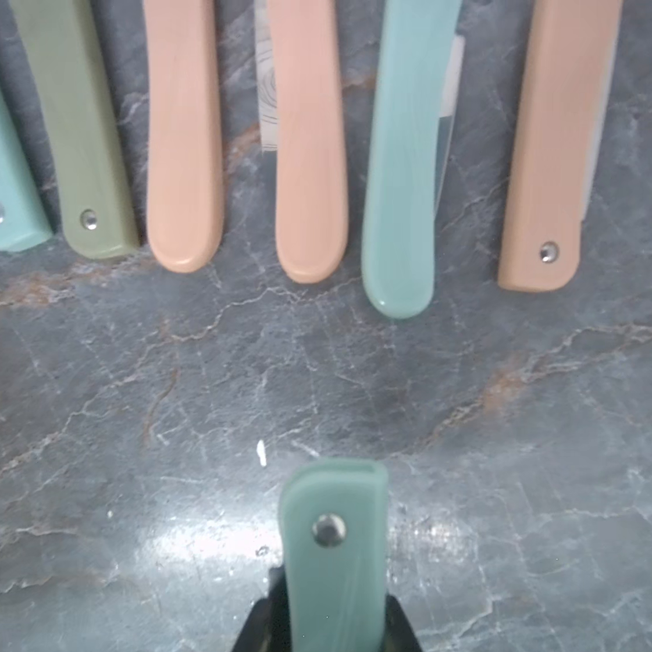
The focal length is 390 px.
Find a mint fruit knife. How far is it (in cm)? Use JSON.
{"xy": [420, 49], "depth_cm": 11.2}
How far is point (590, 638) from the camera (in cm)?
14.0
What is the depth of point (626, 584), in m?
0.137
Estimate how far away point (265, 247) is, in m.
0.130
